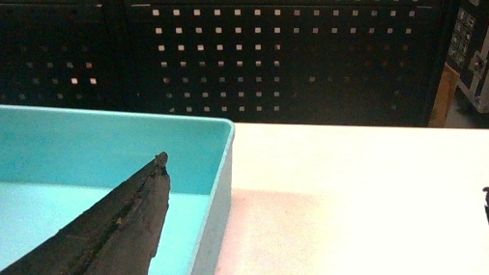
Would you say the blue box is left or right of the gripper?
Left, that's it.
I'd like to know the vertical offset, gripper frame, from my fingers' line to the blue box.
You need 244 mm down.
Along the approach direction, how far must the gripper still advance to reach the blue box?
216 mm forward.
